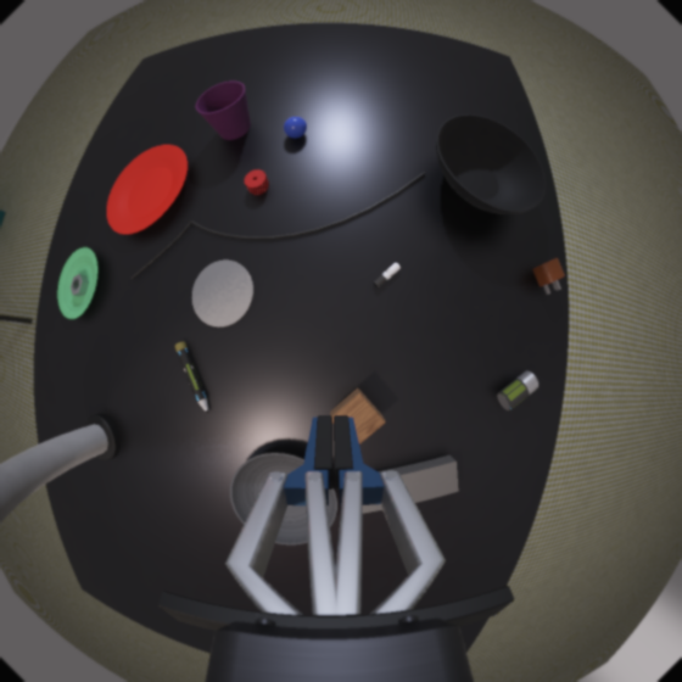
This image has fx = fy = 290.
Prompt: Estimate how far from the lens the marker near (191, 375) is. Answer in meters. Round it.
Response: 0.38 m.

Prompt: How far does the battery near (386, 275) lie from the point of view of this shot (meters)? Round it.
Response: 0.39 m.

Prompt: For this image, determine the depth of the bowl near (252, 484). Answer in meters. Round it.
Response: 0.38 m.

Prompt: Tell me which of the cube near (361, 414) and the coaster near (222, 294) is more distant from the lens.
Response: The coaster.

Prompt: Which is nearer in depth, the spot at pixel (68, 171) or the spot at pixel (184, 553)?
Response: The spot at pixel (184, 553).

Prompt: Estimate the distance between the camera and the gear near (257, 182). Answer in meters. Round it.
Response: 0.39 m.

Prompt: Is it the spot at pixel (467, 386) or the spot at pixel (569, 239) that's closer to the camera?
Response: The spot at pixel (467, 386).

